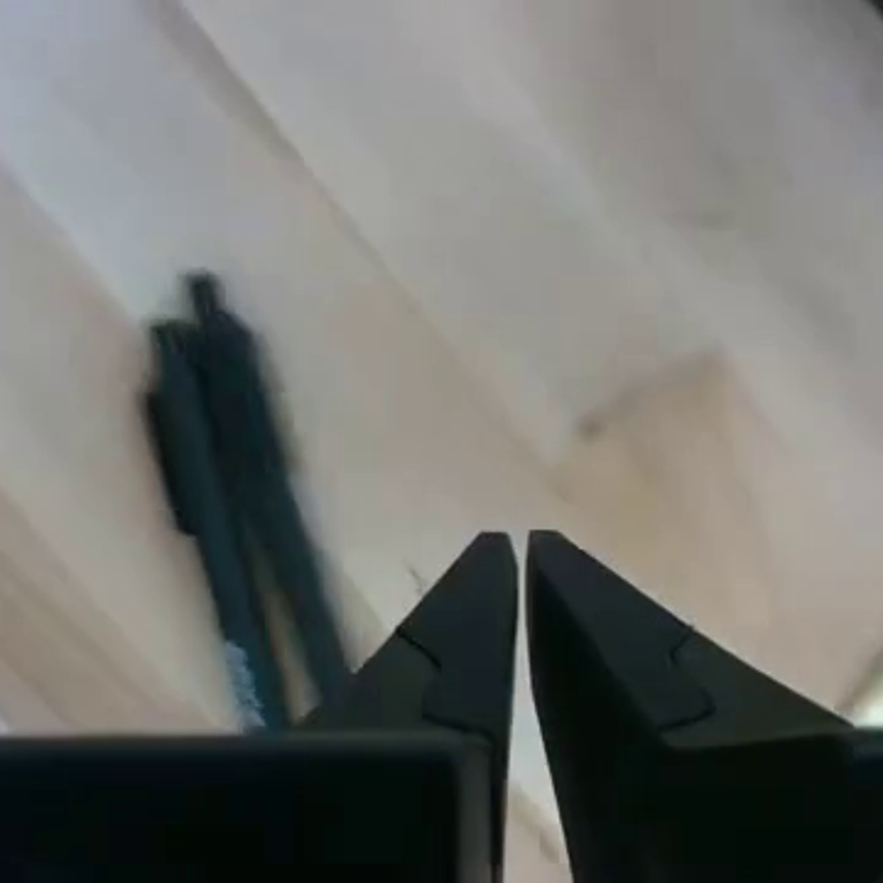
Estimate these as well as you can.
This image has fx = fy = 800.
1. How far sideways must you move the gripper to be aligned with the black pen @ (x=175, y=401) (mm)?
67 mm left
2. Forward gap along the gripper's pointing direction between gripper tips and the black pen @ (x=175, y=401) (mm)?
54 mm
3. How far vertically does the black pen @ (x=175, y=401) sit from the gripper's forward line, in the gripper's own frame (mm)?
8 mm up
